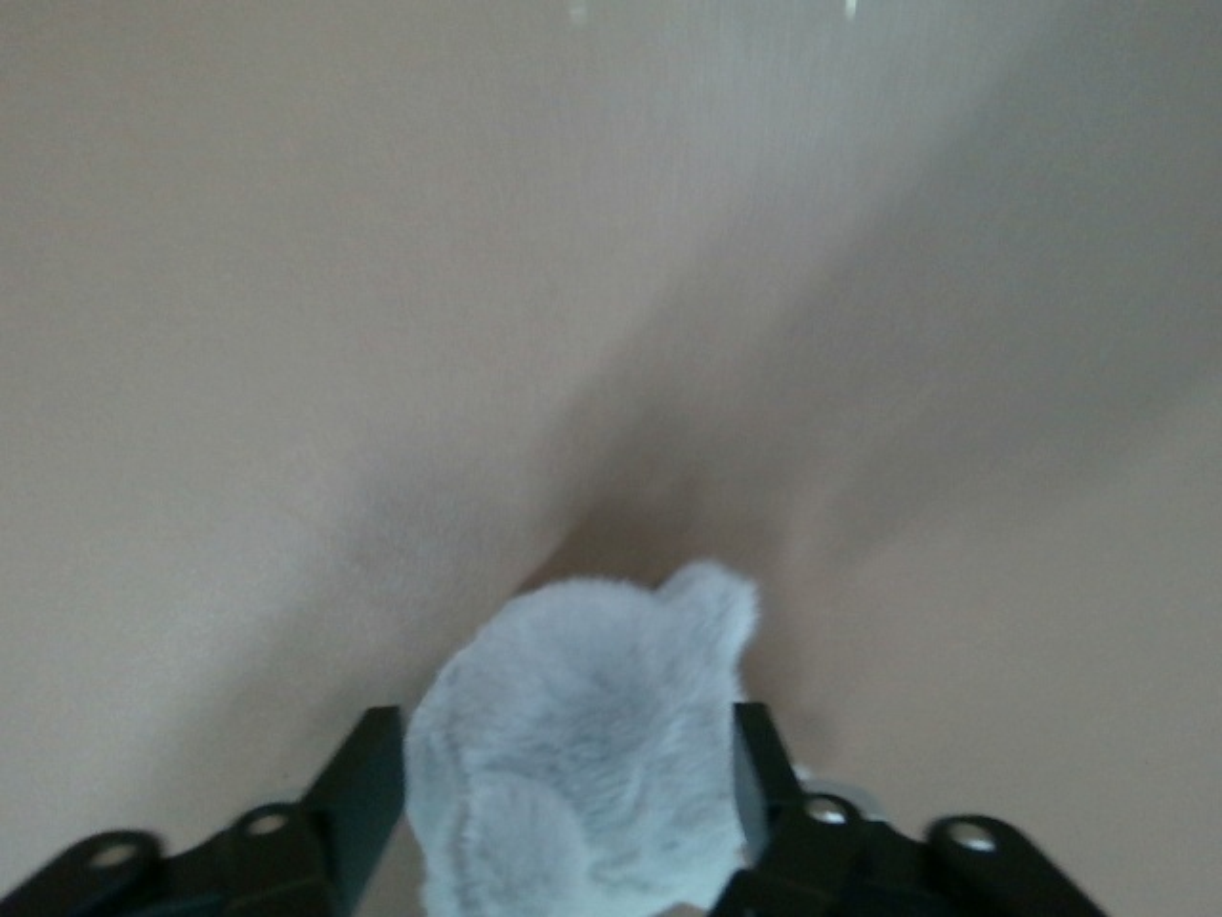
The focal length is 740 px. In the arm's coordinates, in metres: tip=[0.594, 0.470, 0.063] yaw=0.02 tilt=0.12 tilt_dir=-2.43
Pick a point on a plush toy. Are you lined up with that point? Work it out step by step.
Plush toy: pixel (569, 782)
Where the gripper would land: (567, 730)
Error right in the image ≈ 0.002 m
Error up in the image ≈ -0.007 m
Image right, in the arm's axes = (cos(yaw), sin(yaw)) = (cos(0.02), sin(0.02)) = (1.000, 0.020)
Image up, in the arm's axes = (-sin(yaw), cos(yaw)) = (-0.020, 1.000)
Move = error right · image right + error up · image up = 0.002 · (1.000, 0.020) + (-0.007) · (-0.020, 1.000) = (0.002, -0.007) m
Goal = tip + move = (0.594, 0.470) + (0.002, -0.007) = (0.596, 0.463) m
Length of the move = √(0.002² + (-0.007)²) = 0.007 m
Lined up (within 0.02 m)? 0.007 < 0.02, so yes
